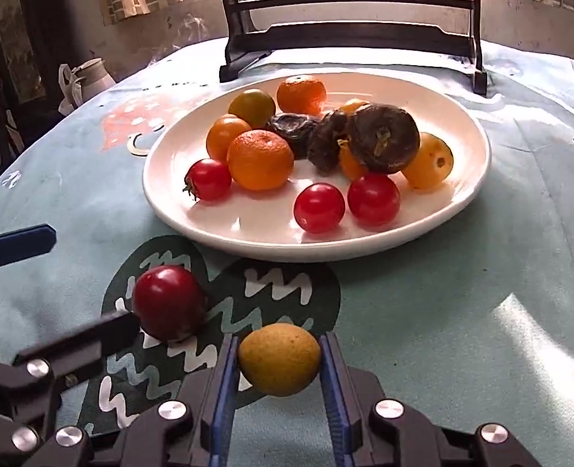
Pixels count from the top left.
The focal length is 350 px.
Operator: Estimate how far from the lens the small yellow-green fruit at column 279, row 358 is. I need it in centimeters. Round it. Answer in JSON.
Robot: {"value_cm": 10}
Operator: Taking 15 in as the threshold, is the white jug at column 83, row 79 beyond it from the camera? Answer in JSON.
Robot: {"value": true}
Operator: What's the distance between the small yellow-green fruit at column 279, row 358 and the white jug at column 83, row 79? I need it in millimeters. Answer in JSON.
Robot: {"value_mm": 1124}
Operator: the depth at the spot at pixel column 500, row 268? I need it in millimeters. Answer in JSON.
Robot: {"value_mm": 170}
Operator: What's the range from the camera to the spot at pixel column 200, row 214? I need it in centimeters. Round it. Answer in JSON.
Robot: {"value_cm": 23}
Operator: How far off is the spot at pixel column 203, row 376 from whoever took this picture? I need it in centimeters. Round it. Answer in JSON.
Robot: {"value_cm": 9}
